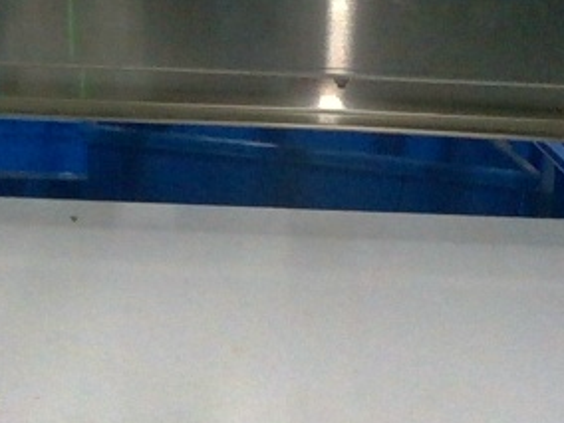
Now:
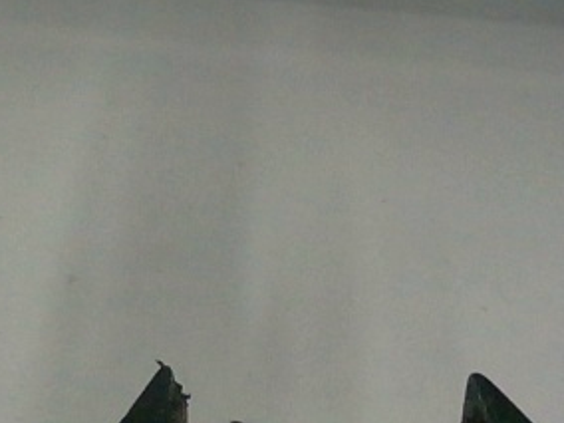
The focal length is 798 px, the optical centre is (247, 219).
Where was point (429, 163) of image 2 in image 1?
[390, 344]
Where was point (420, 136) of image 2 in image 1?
[379, 325]
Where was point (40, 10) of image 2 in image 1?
[65, 248]
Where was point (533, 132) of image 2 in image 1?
[471, 319]
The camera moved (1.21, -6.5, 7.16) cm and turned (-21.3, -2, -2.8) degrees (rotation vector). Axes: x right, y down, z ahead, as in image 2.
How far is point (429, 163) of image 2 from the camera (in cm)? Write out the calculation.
Match in image 1: (390, 344)
Lens distortion: small
With the camera's turn undone = (390, 344) rotated by (21.3, 2, 2.8) degrees = (422, 51)
Disparity in y = 51 − 163 = -112 px
Pixels from centre = 51 − 219 = -168 px
Depth = (focal length × move down − pixels from centre × move ahead) / disparity = (798 × (-6.5) − (-168) × 7.16) / (-112) = (-5187 − (-1202.88)) / (-112) = -3984.12 / (-112) = 35.6 cm
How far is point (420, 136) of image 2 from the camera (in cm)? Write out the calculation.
Match in image 1: (379, 325)
Lens distortion: small
With the camera's turn undone = (379, 325) rotated by (21.3, 2, 2.8) degrees = (413, 31)
Disparity in y = 31 − 136 = -105 px
Pixels from centre = 31 − 219 = -188 px
Depth = (focal length × move down − pixels from centre × move ahead) / disparity = (798 × (-6.5) − (-188) × 7.16) / (-105) = (-5187 − (-1346.08)) / (-105) = -3840.92 / (-105) = 36.6 cm
